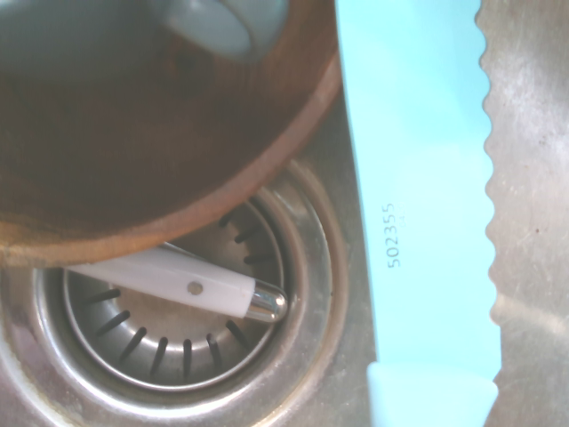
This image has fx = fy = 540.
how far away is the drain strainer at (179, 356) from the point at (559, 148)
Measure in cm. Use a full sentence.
The Euclidean distance from the point at (559, 148) to the drain strainer at (179, 356) measures 15.1 centimeters.

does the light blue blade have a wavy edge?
yes, on its right side

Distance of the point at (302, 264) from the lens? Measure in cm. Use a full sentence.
The camera's distance to the point at (302, 264) comes out to 18.7 centimeters.

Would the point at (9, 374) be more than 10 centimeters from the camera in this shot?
yes

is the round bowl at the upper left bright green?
no, it's brown

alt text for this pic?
Dirty kitchenware sitting in a metal sink, seen from above.

